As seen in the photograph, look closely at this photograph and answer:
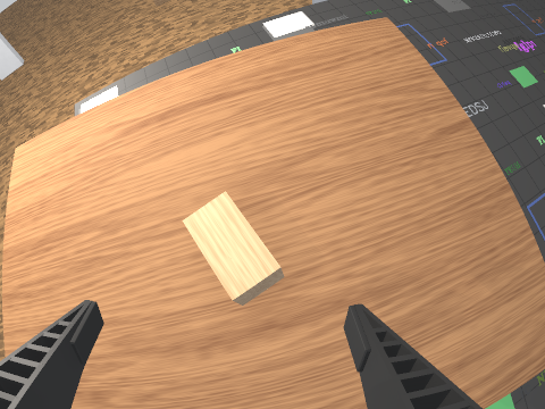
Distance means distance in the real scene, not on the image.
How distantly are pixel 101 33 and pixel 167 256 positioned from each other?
2.13 m

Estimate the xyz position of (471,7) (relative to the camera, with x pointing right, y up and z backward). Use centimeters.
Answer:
(32.8, 31.0, -38.1)

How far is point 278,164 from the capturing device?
301 mm

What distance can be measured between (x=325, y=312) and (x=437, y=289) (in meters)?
0.10

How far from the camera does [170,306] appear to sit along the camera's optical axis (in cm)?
25.7

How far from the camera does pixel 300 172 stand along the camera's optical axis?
295 mm

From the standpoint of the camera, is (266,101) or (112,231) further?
(266,101)

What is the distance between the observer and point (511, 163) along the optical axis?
27.5 cm

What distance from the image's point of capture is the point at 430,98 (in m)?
0.31

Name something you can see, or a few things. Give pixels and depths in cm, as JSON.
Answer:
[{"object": "block", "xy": [233, 249], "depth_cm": 23.2}]

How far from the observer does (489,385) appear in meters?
0.20

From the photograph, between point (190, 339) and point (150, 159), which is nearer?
point (190, 339)

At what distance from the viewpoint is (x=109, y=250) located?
284mm

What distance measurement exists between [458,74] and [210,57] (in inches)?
12.21

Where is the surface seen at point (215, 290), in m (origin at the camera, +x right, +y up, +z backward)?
(-0.047, -0.072, -0.260)

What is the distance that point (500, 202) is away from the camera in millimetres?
260

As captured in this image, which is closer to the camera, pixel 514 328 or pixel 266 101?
pixel 514 328

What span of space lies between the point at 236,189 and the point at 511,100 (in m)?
0.35
